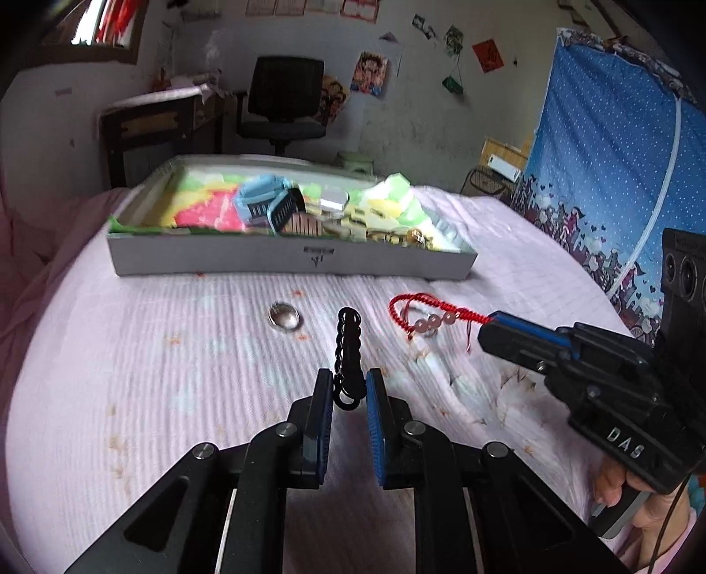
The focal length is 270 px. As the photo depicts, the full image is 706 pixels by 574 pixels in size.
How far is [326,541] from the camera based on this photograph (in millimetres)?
76

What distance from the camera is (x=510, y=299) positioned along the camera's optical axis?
11.97 inches

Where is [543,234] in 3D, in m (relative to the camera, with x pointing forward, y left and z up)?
(0.557, -0.506, 0.191)

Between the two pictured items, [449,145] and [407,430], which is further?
[449,145]

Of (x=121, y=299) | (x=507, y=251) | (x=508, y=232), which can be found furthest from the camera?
(x=508, y=232)

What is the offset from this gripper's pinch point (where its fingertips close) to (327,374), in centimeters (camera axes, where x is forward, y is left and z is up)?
(-1.6, 0.9, 0.6)

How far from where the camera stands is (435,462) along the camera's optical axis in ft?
0.21

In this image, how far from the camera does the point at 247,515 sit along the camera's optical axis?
0.04m

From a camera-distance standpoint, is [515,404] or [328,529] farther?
[515,404]

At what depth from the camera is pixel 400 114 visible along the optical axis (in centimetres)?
182.1

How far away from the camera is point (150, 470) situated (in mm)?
77

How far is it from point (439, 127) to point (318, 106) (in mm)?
1196

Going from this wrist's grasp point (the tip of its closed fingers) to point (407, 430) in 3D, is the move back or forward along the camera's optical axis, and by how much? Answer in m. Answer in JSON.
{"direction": "back", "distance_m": 0.053}

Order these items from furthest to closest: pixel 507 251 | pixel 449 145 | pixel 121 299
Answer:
pixel 449 145, pixel 507 251, pixel 121 299

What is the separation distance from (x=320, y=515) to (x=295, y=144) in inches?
86.52

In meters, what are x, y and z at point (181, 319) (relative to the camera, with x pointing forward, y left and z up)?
(0.143, 0.102, -0.007)

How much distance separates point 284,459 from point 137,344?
0.387ft

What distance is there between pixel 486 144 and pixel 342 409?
6.721 ft

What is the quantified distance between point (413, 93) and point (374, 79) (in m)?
0.36

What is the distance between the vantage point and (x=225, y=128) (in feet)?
4.87

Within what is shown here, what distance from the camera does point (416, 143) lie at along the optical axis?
6.725 ft

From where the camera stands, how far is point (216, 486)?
5.8 cm

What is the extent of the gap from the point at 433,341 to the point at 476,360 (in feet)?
0.14

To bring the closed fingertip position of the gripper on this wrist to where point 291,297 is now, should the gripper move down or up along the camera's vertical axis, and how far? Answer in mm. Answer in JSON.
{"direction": "up", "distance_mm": 42}

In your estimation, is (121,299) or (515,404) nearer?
(121,299)

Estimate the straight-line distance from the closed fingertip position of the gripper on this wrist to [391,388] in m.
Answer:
0.03

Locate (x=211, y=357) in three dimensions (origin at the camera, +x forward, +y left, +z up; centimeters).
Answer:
(12.9, 7.3, -2.6)
